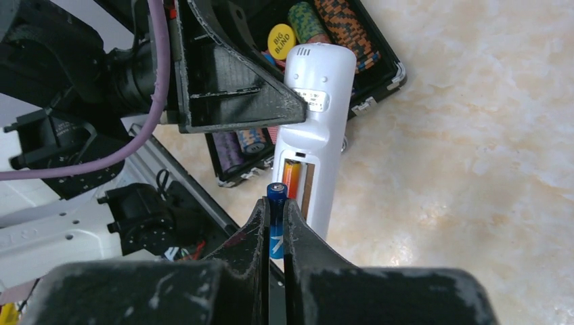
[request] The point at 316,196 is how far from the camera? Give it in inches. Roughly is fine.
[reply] 7 in
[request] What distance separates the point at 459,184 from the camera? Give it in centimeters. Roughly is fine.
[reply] 31 cm
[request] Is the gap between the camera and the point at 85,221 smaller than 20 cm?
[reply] nope
